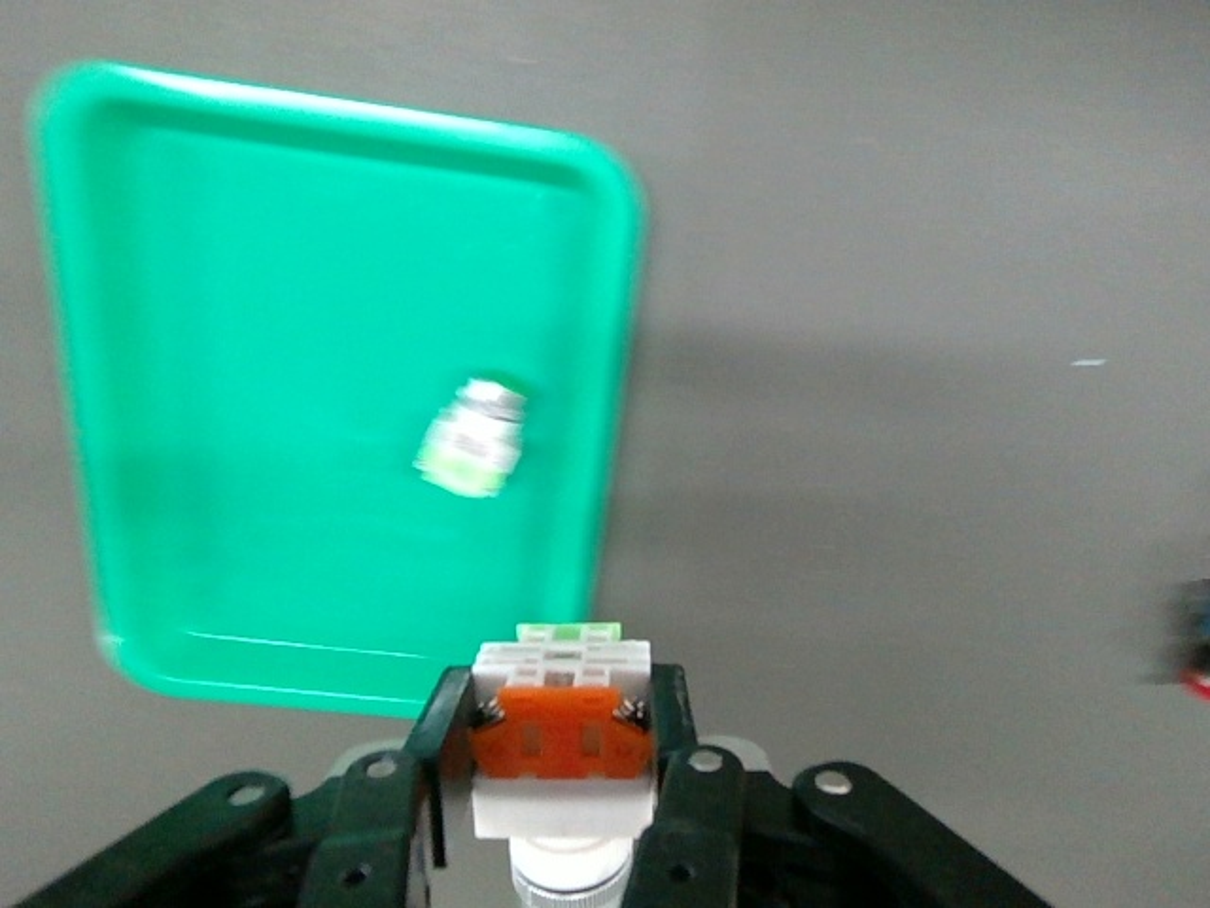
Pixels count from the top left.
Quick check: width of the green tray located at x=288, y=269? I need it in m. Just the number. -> 0.269
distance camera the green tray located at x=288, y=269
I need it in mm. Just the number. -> 364
